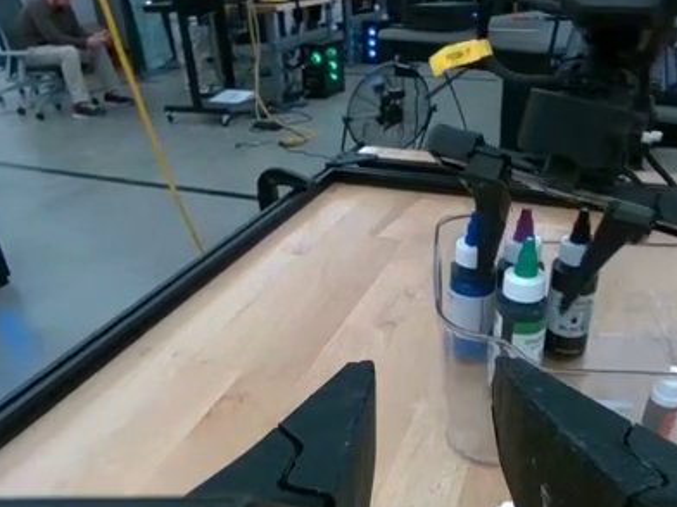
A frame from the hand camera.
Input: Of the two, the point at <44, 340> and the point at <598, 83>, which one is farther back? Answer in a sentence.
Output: The point at <44, 340> lies farther out.
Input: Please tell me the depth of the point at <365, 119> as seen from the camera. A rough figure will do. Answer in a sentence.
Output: That's 357 centimeters.
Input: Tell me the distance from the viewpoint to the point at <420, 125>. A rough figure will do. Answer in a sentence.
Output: That's 345 centimeters.
